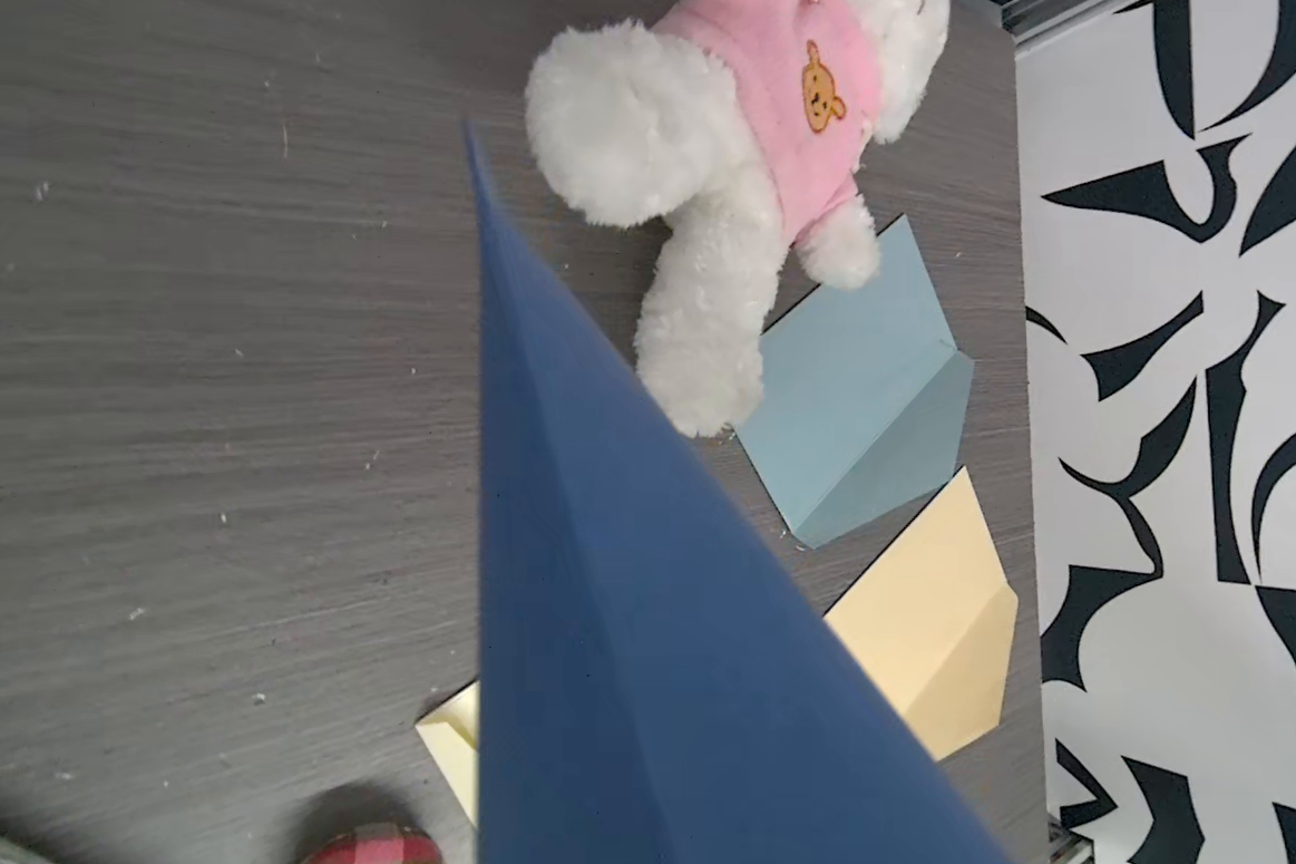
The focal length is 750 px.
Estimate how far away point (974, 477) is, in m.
0.620
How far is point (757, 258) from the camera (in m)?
0.381
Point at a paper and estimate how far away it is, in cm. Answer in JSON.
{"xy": [856, 427], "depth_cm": 52.8}
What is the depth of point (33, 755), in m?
0.268
